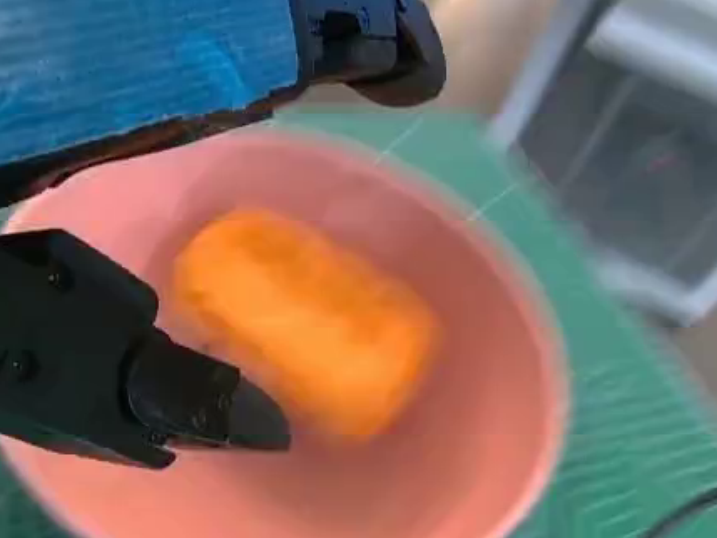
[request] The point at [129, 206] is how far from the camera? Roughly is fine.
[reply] 25 centimetres
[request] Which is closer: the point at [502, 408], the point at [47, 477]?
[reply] The point at [47, 477]
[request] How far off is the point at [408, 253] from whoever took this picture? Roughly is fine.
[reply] 28 centimetres
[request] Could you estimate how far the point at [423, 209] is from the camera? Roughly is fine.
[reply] 28 centimetres
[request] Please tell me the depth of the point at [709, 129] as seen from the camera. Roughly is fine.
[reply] 99 centimetres
